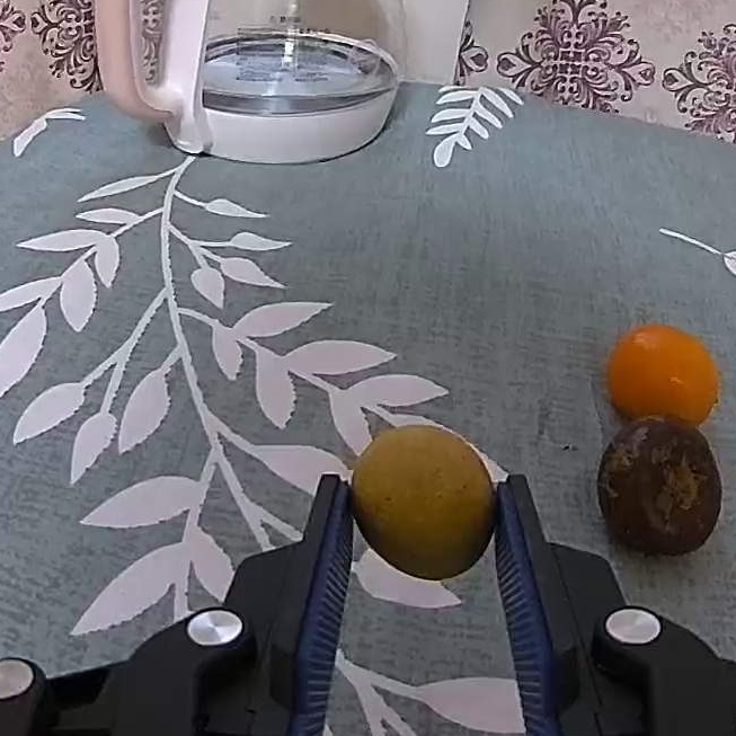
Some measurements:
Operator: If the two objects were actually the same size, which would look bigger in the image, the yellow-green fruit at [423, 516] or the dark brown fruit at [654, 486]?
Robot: the yellow-green fruit
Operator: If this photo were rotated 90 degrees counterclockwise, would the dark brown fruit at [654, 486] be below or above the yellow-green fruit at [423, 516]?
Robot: above
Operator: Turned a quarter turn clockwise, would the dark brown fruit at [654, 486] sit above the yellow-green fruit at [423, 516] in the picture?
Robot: no
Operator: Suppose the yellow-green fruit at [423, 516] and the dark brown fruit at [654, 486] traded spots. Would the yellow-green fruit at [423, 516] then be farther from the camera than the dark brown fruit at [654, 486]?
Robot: yes
